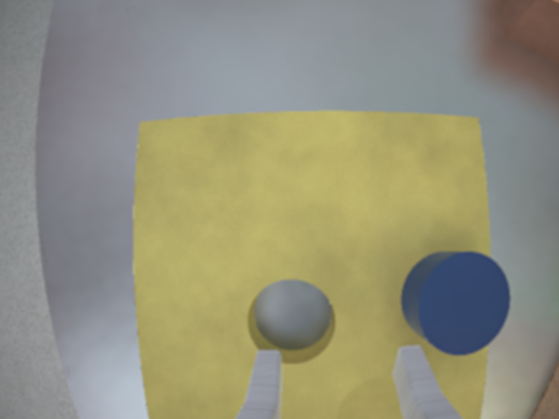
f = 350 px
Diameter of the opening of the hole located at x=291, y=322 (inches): 1.8 inches
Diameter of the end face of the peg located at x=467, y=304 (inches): 2.0 inches
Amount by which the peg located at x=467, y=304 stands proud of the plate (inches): 1.1 inches
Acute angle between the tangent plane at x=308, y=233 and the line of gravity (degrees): 90°
